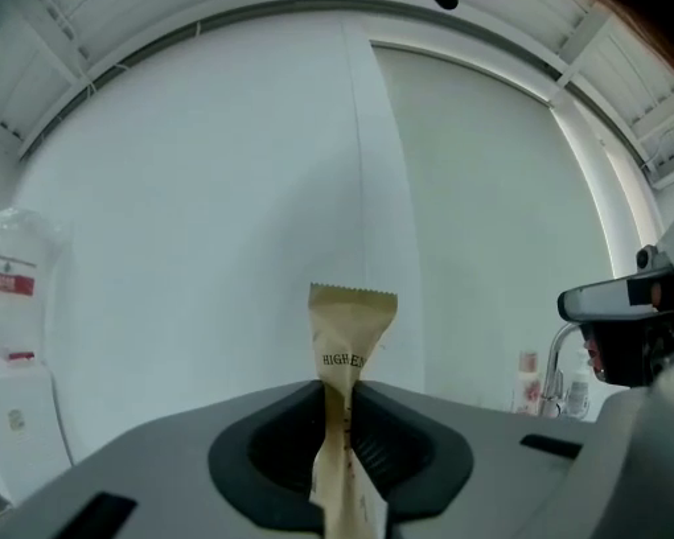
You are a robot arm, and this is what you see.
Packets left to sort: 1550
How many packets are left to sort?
There are 1550 packets left to sort.
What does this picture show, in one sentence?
A wide-angle view from a gripper shows its black jaws holding a narrow tan packet in a white room.
What depth would a depth sensor at the camera report for pixel (442, 295)? Roughly is fine. Tell me briefly.
About 485 millimetres.
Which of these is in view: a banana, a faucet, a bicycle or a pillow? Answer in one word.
Faucet
Compared with the tan paper wrapper located at (348, 345), is pixel (344, 177) closer to the camera? Yes or no?
No
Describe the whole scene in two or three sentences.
A gripper with black jaws holds a slim tan paper packet with dark printing on it, in front of a plain white wall with a large pale panel. On the right are a curved metal faucet, some bottles and part of a dark and silver device. White beams and ceiling panels show along the top, and there is clear plastic wrapping at the left edge.
